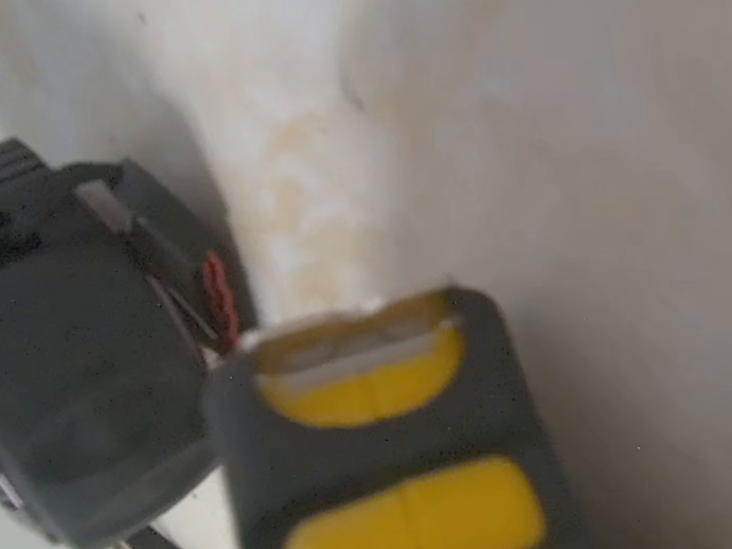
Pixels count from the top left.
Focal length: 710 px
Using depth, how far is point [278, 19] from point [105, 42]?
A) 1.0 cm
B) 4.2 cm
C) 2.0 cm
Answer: B
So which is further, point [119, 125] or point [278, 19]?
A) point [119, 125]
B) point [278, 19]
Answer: A
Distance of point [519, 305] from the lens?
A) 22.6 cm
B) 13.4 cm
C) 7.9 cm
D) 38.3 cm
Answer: C
